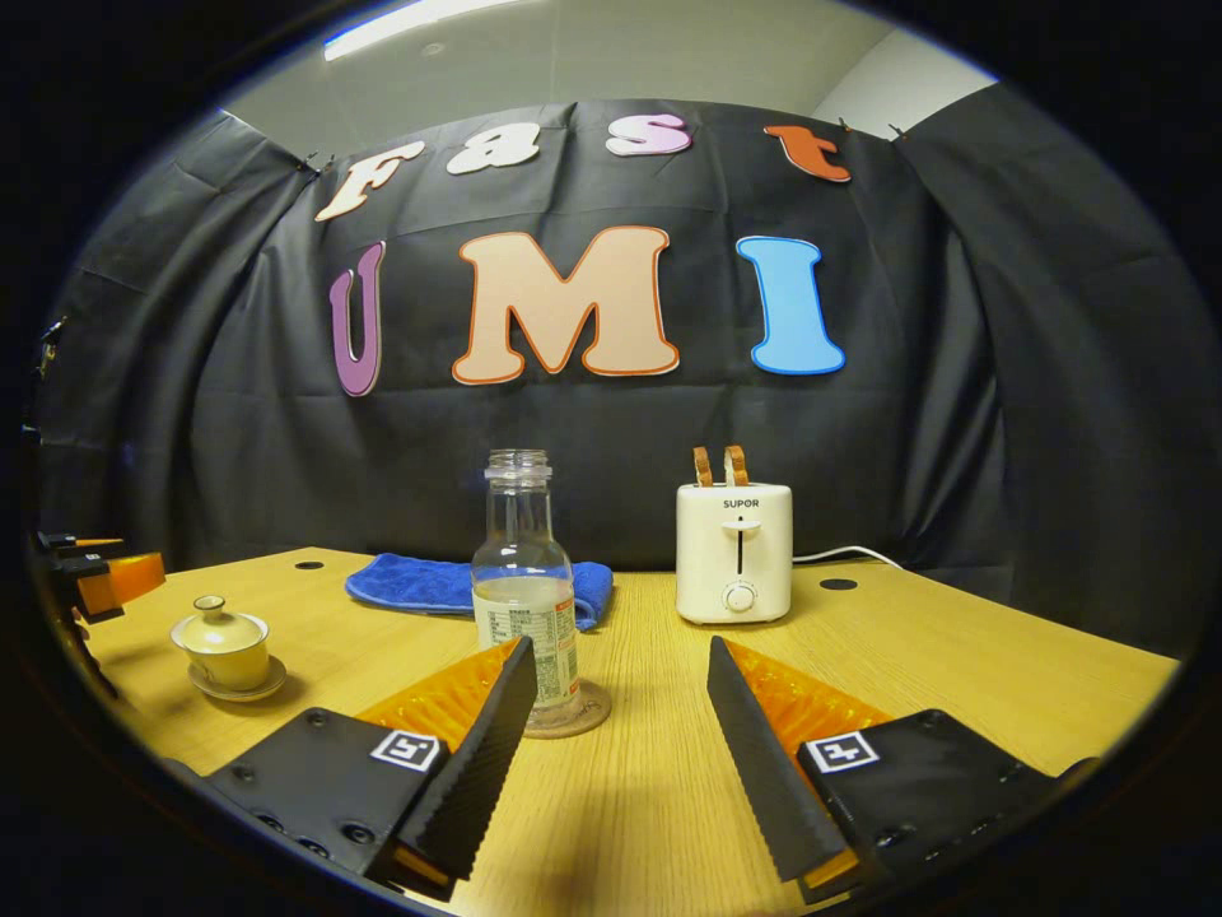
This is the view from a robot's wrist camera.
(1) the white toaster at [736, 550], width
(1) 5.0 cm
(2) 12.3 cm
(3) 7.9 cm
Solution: (2) 12.3 cm
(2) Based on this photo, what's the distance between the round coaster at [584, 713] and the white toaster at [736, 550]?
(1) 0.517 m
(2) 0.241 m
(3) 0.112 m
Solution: (2) 0.241 m
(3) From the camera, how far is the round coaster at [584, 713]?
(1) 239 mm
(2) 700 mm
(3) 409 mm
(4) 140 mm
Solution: (1) 239 mm
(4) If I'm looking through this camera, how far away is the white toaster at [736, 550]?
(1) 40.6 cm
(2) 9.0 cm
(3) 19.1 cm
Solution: (1) 40.6 cm
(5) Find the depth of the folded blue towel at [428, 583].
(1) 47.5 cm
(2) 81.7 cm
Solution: (1) 47.5 cm
